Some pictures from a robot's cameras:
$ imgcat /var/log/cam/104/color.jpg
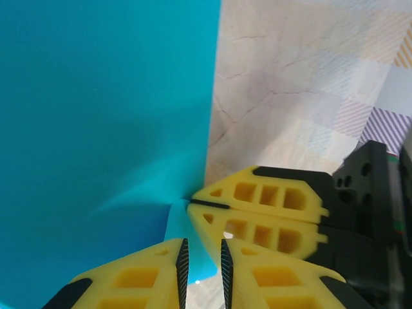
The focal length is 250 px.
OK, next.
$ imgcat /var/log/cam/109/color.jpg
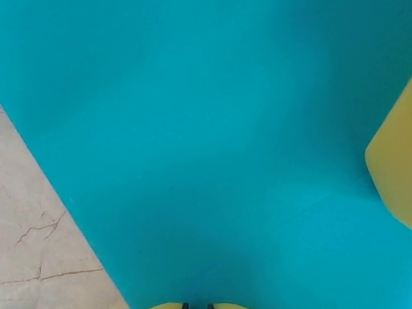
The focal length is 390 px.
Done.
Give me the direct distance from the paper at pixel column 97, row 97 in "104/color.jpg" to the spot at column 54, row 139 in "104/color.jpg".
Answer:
17 millimeters
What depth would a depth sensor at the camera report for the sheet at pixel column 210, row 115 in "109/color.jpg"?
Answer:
87 millimeters
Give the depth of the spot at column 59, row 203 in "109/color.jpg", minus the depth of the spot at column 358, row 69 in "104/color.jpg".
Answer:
-191 millimeters
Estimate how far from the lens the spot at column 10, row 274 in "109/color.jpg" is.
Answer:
93 millimeters
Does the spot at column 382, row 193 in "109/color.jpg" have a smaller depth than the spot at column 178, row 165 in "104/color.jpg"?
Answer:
yes
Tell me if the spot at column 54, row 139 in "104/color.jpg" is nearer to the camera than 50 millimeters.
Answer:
no
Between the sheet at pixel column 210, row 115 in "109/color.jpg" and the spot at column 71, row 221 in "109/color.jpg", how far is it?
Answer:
41 millimeters
